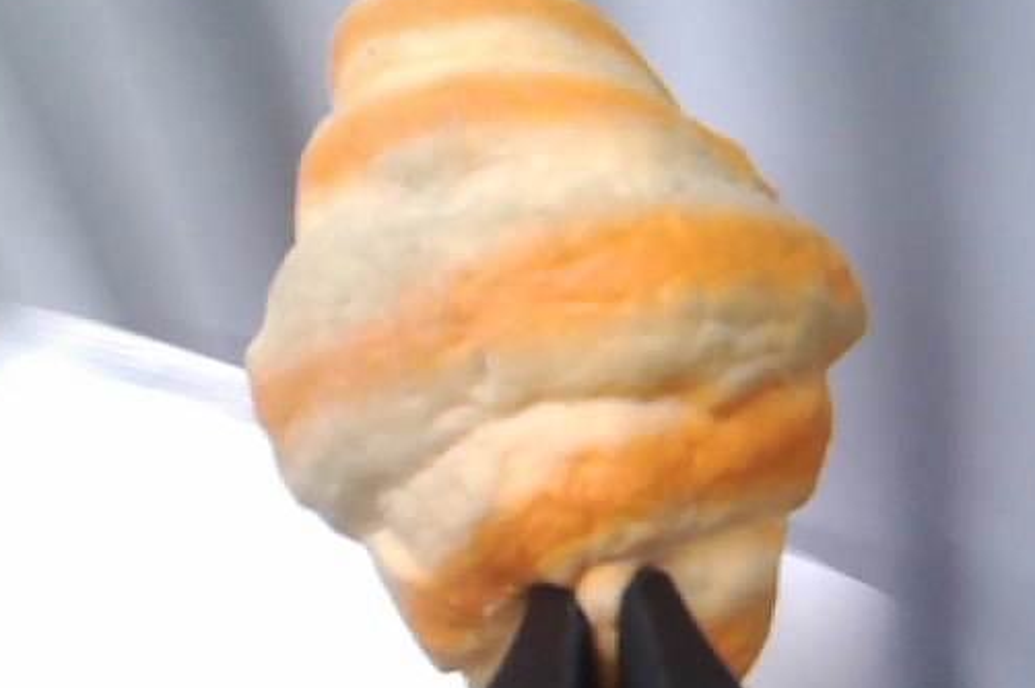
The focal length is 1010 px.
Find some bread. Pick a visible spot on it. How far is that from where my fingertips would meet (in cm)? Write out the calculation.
Where the fingertips would meet: at (612, 654), depth ≈ 11.7 cm
Bread: at (559, 301), depth ≈ 10.4 cm
Ahead = object depth - fingertip depth = 10.4 - 11.7 = -1.3 cm
Right of the fingertips ≈ -0.5 cm
Down from the fingertips ≈ -4.0 cm
Straight-line distance = √(ahead² + right² + down²) = √((-1.3)² + (-0.5)² + (-4.0)²) = 4.2 cm
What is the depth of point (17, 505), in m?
0.54
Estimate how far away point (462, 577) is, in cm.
10.7
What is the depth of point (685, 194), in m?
0.11
